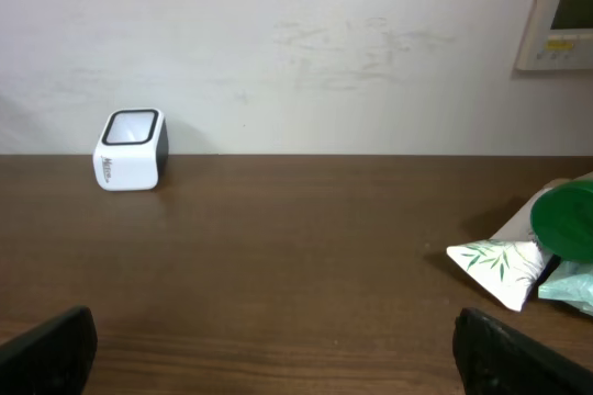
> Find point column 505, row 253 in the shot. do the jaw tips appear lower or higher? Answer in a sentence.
The jaw tips are lower in the shot.
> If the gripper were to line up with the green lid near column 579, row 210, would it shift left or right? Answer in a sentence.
The green lid near column 579, row 210 lies to the gripper's right.
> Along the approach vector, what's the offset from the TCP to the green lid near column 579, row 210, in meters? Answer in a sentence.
The approach-axis offset between the TCP and the green lid near column 579, row 210 is 0.201 m.
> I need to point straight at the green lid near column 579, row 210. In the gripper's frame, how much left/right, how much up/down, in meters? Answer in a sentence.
To line the gripper up with the green lid near column 579, row 210 in its own frame, it should move 0.264 m right and 0.065 m down.
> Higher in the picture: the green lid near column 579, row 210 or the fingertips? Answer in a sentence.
The green lid near column 579, row 210 is higher in the picture.
